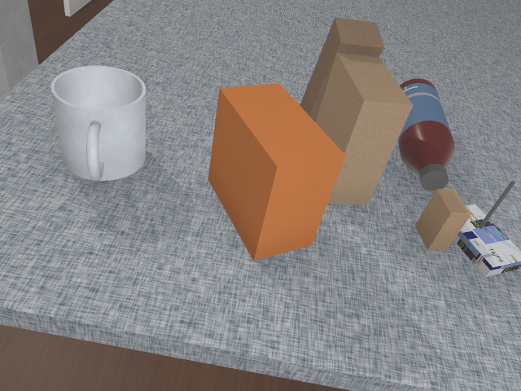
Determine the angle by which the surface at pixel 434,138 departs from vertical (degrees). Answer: 63
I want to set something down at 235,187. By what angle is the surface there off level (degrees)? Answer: 90
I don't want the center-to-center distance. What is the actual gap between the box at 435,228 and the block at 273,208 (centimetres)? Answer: 12.5
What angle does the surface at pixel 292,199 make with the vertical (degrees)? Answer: 0
